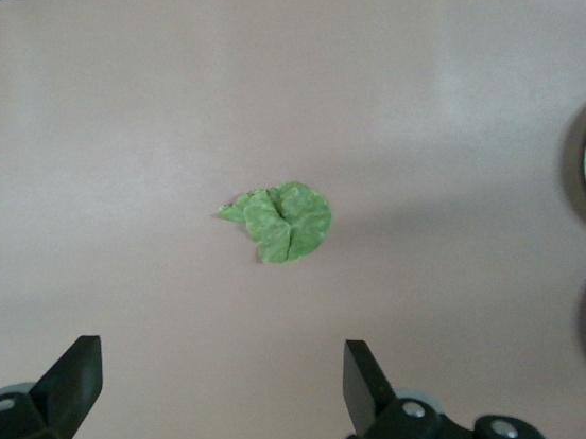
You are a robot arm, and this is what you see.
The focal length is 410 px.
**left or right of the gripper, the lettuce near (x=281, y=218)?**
Pretty sure it's right.

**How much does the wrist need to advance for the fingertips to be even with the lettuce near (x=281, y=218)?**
The lettuce near (x=281, y=218): 34.6 cm.

